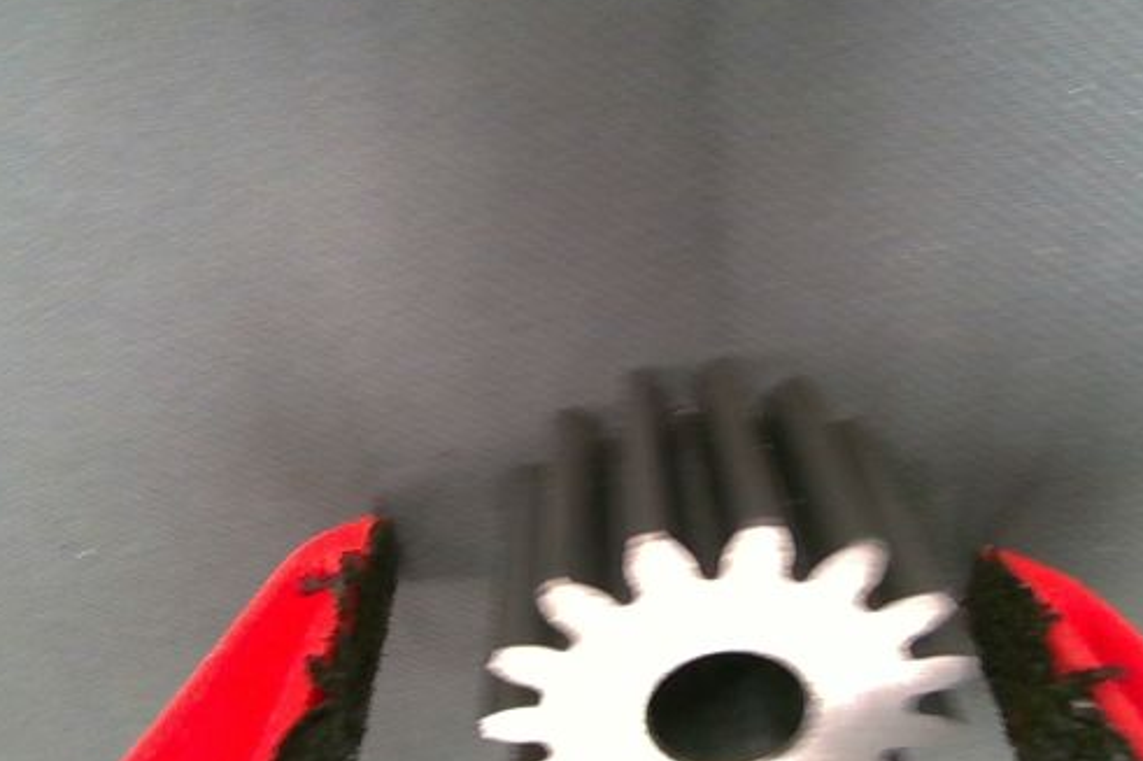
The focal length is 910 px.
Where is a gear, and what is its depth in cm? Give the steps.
Position in the image: (846, 650)
Edge pixels: (482, 721), (972, 661)
Span in the image = √((972 − 482)² + (721 − 661)²) = 494 px
Actual span ≈ 4.0 cm
Distance from the camera = focal length × actual span / span in the image = 910 × 4.0 / 494 = 7.4 cm
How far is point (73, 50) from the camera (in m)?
0.071
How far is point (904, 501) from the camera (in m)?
0.095
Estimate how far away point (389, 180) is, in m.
0.076
